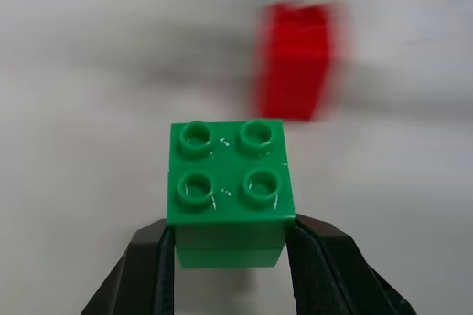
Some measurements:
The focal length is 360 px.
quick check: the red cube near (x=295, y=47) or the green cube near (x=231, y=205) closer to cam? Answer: green cube
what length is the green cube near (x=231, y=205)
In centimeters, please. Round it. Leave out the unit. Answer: 5
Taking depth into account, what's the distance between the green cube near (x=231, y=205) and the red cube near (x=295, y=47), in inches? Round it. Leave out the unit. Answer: 3
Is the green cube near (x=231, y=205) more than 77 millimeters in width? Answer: Nope.
